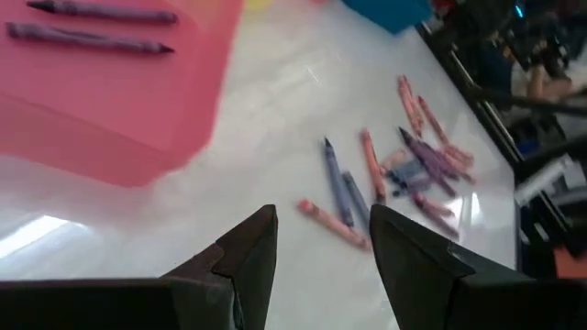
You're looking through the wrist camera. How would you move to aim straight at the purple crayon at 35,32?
Aligning the claw with the purple crayon at 35,32 in the gripper's own frame takes 0.161 m left and 0.071 m up.

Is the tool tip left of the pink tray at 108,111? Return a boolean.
false

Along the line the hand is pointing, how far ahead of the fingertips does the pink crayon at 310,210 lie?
Projected onto the approach axis, the distance from the fingertips to the pink crayon at 310,210 comes to 0.132 m.

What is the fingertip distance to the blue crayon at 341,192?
Measured from the fingertips, the blue crayon at 341,192 is 0.183 m away.

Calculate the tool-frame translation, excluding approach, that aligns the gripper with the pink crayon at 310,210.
The alignment correction needed for the pink crayon at 310,210 in the gripper's own frame is 0.002 m right and 0.067 m down.

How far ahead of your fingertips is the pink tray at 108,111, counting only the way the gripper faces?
The approach depth from the fingertips to the pink tray at 108,111 is about 0.090 m.

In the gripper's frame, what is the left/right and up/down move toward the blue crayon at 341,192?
Aligning the claw with the blue crayon at 341,192 in gripper coordinates takes 0.033 m right and 0.067 m down.

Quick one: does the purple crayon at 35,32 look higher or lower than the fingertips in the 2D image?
The purple crayon at 35,32 is higher in the 2D image.

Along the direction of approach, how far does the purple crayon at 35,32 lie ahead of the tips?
The forward offset of the purple crayon at 35,32 from the gripper's fingertips along the gripper's pointing direction is 0.089 m.

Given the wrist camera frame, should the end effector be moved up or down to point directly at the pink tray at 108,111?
Judging by the wrist camera, the tool tip reaches alignment with the pink tray at 108,111 by moving up.

